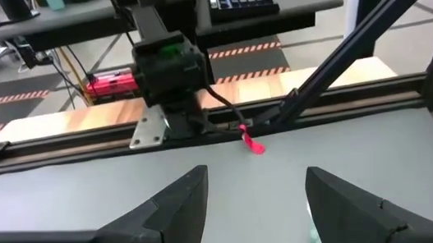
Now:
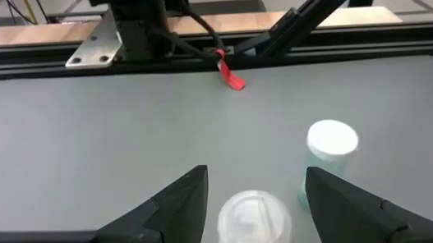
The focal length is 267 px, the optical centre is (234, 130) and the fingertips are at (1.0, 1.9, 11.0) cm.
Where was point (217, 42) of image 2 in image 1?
[238, 117]
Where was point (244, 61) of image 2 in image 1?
[262, 130]
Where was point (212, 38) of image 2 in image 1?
[234, 112]
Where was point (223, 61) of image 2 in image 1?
[246, 132]
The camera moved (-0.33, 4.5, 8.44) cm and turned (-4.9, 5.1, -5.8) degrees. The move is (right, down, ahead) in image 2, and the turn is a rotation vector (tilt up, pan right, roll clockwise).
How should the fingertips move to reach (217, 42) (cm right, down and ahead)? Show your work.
Same point in image 1: (238, 117)
Lens distortion: small
Without the rotation = (238, 117) rotated by (4.9, -5.1, 5.8) degrees = (217, 93)
Shift in y = 93 − 42 = 51 px
Pixels from centre = 93 − 130 = -37 px
Depth = (focal length × move down − pixels from centre × move ahead) / shift = (267 × 4.5 − (-37) × 8.44) / 51 = (1201.5 − (-312.28)) / 51 = 1513.78 / 51 = 29.7 cm
Right of the camera = (x − centre x) × depth / focal length = (217 − 234) × 29.7 / 267 = -1.9 cm
Down from the camera = (y − centre y) × depth / focal length = (42 − 130) × 29.7 / 267 = -9.8 cm
From the fingertips = (right, down, depth) − fingertips = (-1.9, -9.8, 29.7) − (1.0, 1.9, 11.0) = (-2.9, -11.7, 18.7) cm
Would closing now pinch that exact spot? no
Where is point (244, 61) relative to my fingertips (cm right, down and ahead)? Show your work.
Same point in image 1: (262, 130)
Lens distortion: small
Without the rotation = (262, 130) rotated by (4.9, -5.1, 5.8) degrees = (239, 109)
Shift in y = 109 − 61 = 48 px
Pixels from centre = 109 − 130 = -21 px
Depth = (focal length × move down − pixels from centre × move ahead) / shift = (267 × 4.5 − (-21) × 8.44) / 48 = (1201.5 − (-177.24)) / 48 = 1378.74 / 48 = 28.7 cm
Right of the camera = (x − centre x) × depth / focal length = (244 − 234) × 28.7 / 267 = 1.1 cm
Down from the camera = (y − centre y) × depth / focal length = (61 − 130) × 28.7 / 267 = -7.4 cm
From the fingertips = (right, down, depth) − fingertips = (1.1, -7.4, 28.7) − (1.0, 1.9, 11.0) = (0.1, -9.3, 17.7) cm
Would closing now pinch that exact spot? no
